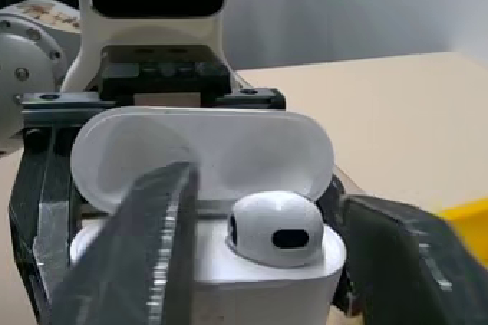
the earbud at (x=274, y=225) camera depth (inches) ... 4
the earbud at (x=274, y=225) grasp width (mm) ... 18
